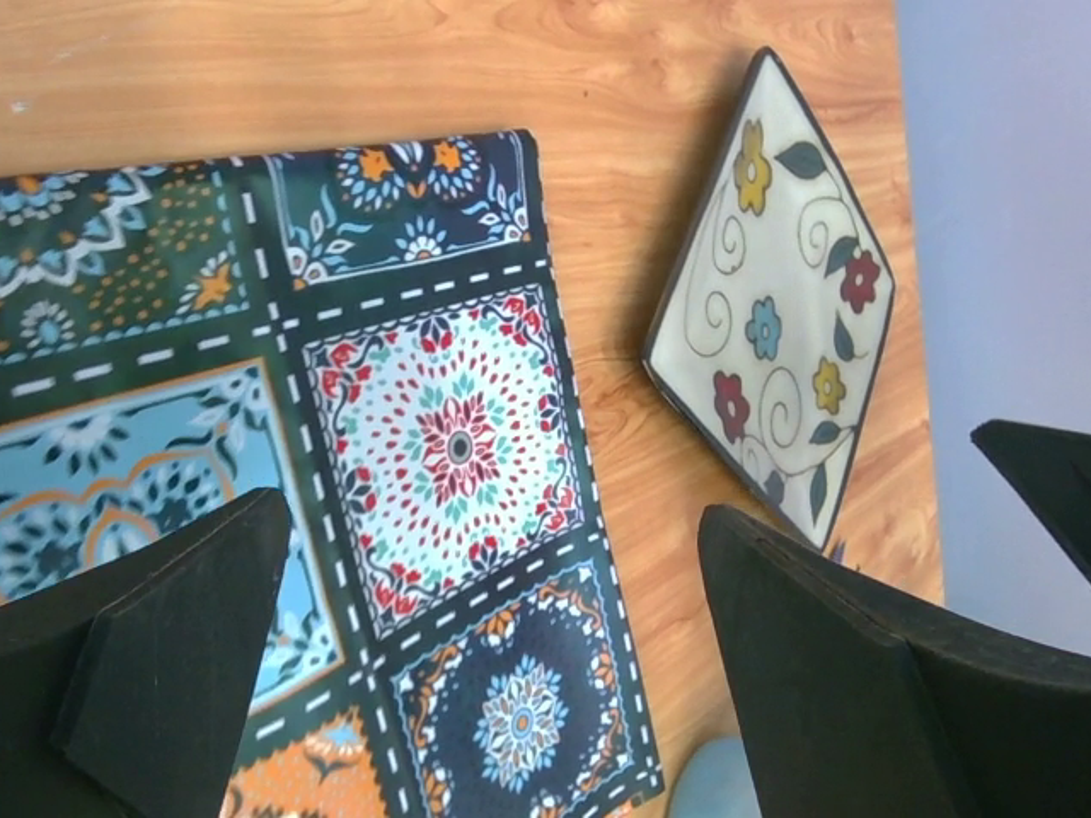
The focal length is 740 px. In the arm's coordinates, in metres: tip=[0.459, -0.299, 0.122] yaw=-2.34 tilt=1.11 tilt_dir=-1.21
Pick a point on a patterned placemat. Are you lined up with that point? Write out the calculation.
Patterned placemat: pixel (84, 350)
Where the gripper would land if lowered vertically: (273, 489)
Offset right in the picture: about -0.055 m
Offset up in the picture: about 0.037 m
Picture right, in the arm's axes = (cos(yaw), sin(yaw)) = (cos(-2.34), sin(-2.34)) = (-0.696, -0.718)
Picture up, in the arm's axes = (-sin(yaw), cos(yaw)) = (0.718, -0.696)
Move = offset right * picture right + offset up * picture up = -0.055 * (-0.696, -0.718) + 0.037 * (0.718, -0.696) = (0.065, 0.014) m
Target = tip + move = (0.459, -0.299) + (0.065, 0.014) = (0.524, -0.285) m
Distance to move = sqrt(0.065^2 + 0.014^2) = 0.066 m
Lined up (within 0.02 m)? 0.066 >= 0.02, so no
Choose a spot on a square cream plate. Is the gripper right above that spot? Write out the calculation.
Square cream plate: pixel (767, 333)
Where the gripper would land if lowered vertically: (273, 489)
Offset right in the picture: about 0.280 m
Offset up in the picture: about 0.086 m
Picture right, in the arm's axes = (cos(yaw), sin(yaw)) = (cos(-2.34), sin(-2.34)) = (-0.696, -0.718)
Picture up, in the arm's axes = (-sin(yaw), cos(yaw)) = (0.718, -0.696)
Move = offset right * picture right + offset up * picture up = 0.280 * (-0.696, -0.718) + 0.086 * (0.718, -0.696) = (-0.133, -0.261) m
Target = tip + move = (0.459, -0.299) + (-0.133, -0.261) = (0.326, -0.560) m
Distance to move = sqrt((-0.133)^2 + (-0.261)^2) = 0.293 m
Lined up (within 0.02 m)? 0.293 >= 0.02, so no
